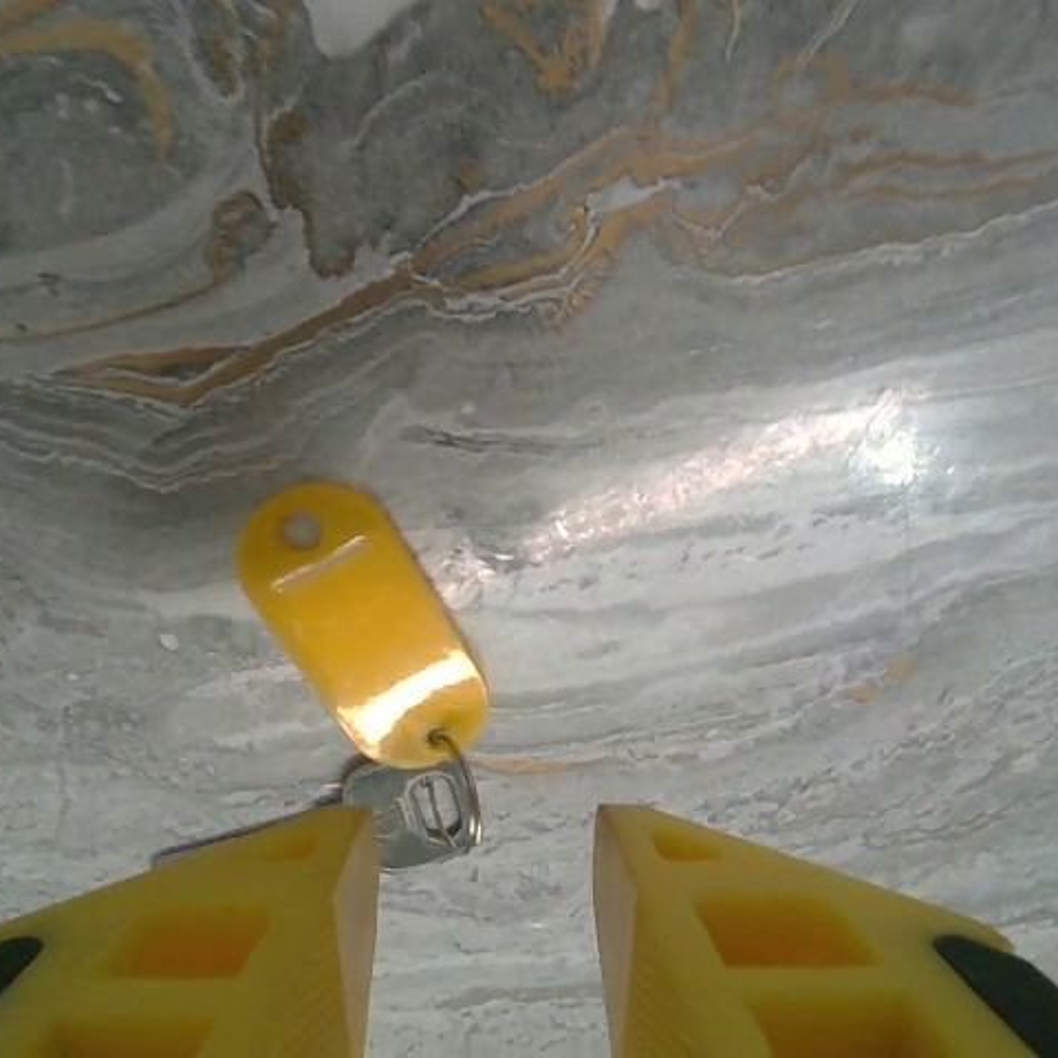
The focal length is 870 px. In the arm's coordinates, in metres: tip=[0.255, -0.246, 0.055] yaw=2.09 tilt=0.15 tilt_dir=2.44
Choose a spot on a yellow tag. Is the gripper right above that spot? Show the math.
Yellow tag: at (362, 624)
Going straight down, the gripper lands at: (448, 680)
Gap right in the image ≈ -0.012 m
Gap up in the image ≈ 0.009 m
Image right, in the arm's axes = (cos(yaw), sin(yaw)) = (cos(2.09), sin(2.09)) = (-0.496, 0.868)
Image up, in the arm's axes = (-sin(yaw), cos(yaw)) = (-0.868, -0.496)
Move = gap right × image right + gap up × image up = -0.012 × (-0.496, 0.868) + 0.009 × (-0.868, -0.496) = (-0.002, -0.015) m
Goal = tip + move = (0.255, -0.246) + (-0.002, -0.015) = (0.253, -0.261) m
Distance to move = √((-0.002)² + (-0.015)²) = 0.015 m
Lined up (within 0.02 m)? 0.015 < 0.02, so yes
